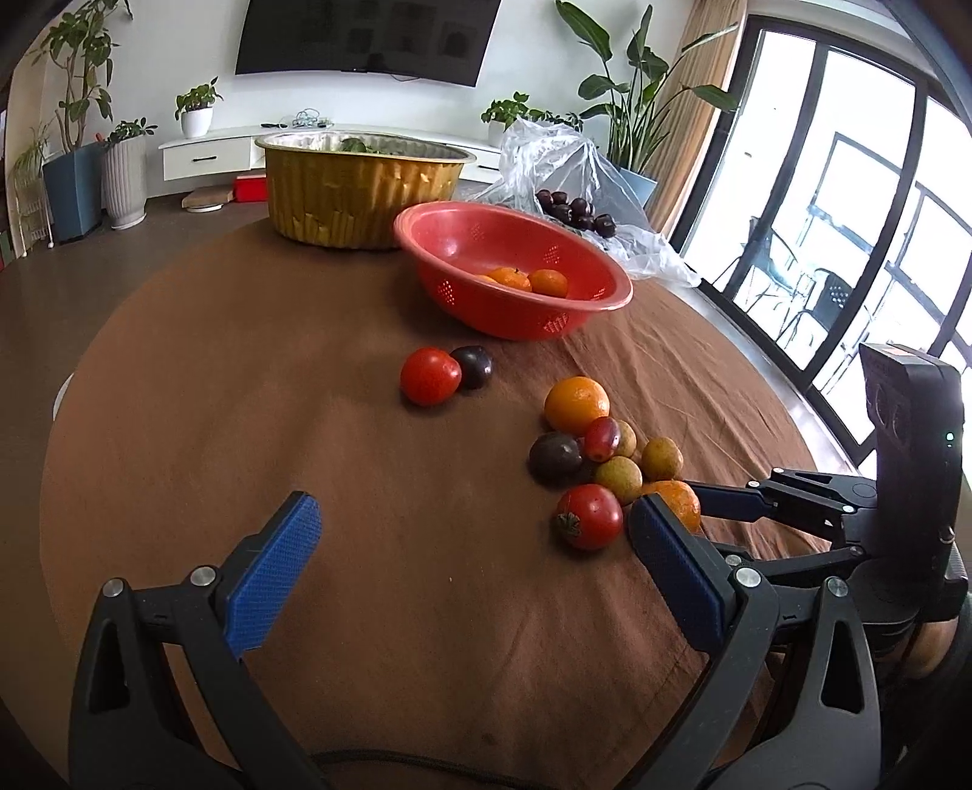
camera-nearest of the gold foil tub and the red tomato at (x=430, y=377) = the red tomato
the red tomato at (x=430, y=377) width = 0.032 metres
